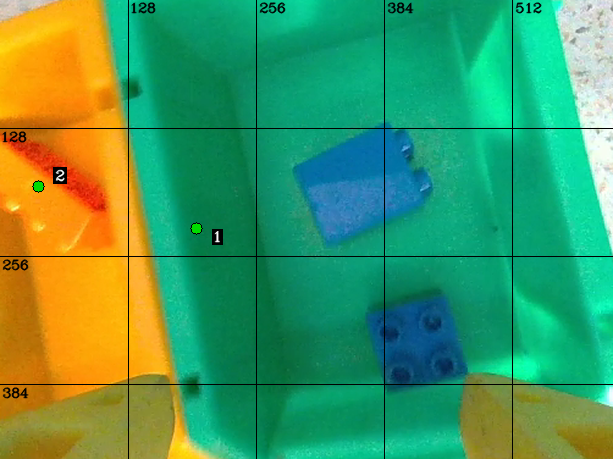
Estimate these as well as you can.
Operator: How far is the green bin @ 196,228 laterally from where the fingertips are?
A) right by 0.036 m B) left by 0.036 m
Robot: B
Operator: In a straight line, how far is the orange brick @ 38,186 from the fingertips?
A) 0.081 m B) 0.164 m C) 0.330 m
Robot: B
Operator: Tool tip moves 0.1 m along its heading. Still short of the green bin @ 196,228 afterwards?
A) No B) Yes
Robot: A
